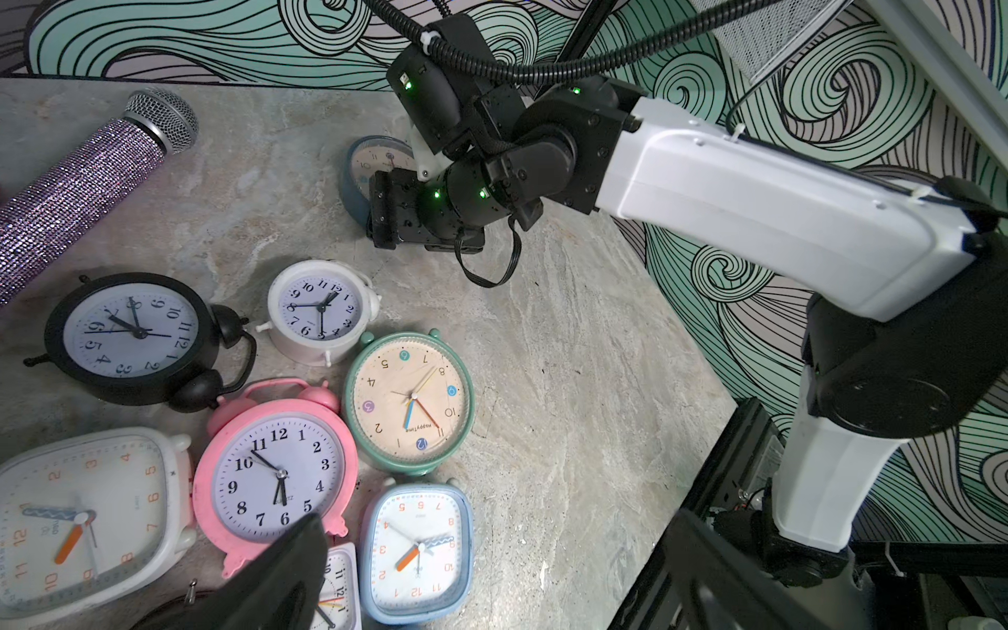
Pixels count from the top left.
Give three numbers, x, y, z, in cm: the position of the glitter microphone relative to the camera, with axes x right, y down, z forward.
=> -31.0, -16.4, 31.4
